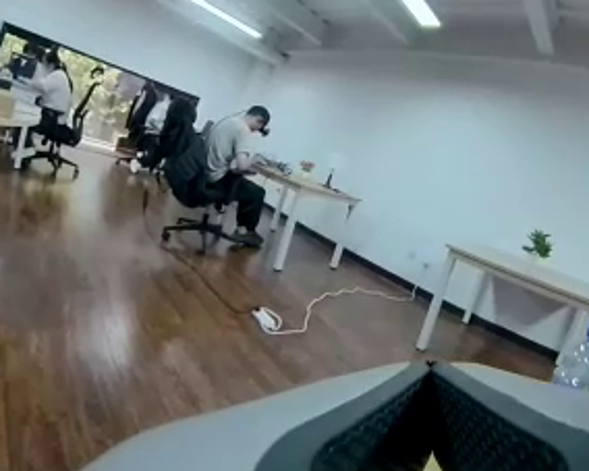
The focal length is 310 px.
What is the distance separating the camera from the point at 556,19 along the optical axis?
1595 mm

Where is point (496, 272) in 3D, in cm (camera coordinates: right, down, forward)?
(109.2, 24.2, 149.7)

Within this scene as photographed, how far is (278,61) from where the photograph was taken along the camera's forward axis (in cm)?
495.3

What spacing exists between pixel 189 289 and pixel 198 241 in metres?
0.862

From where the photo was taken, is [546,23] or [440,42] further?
[440,42]

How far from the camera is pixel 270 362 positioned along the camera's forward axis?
1566 mm

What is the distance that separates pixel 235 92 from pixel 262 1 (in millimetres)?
2141

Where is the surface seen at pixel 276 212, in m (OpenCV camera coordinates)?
(-0.208, -0.262, 3.824)

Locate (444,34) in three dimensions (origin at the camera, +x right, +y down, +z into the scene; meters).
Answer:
(1.428, -2.170, 2.654)

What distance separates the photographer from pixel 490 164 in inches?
93.20

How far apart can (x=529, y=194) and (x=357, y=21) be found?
3.224m

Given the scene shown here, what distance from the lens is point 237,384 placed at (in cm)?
136.0

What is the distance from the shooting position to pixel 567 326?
1852 millimetres

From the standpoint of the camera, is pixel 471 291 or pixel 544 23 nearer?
pixel 544 23

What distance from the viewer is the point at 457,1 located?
2.215 m

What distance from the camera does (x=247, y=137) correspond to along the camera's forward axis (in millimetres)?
2537

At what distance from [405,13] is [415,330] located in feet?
10.659

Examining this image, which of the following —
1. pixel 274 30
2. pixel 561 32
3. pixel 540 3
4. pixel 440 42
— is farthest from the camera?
pixel 274 30

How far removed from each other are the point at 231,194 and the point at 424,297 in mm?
1990

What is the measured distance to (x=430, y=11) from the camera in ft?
5.998

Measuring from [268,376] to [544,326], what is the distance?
7.179 feet

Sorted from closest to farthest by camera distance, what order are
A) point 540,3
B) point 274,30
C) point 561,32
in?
point 540,3 < point 561,32 < point 274,30

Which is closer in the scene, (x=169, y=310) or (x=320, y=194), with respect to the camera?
(x=169, y=310)
